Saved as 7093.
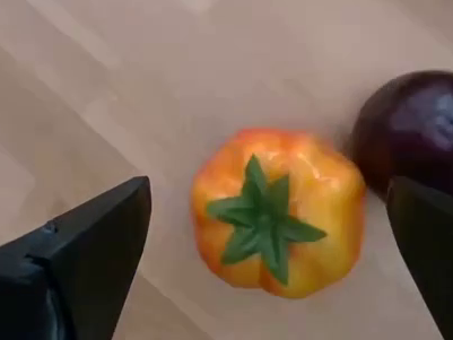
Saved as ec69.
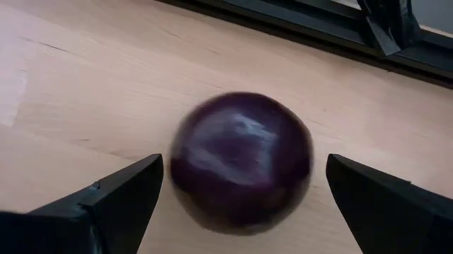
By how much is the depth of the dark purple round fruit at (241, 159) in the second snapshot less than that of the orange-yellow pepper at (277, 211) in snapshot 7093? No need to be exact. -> 2 inches
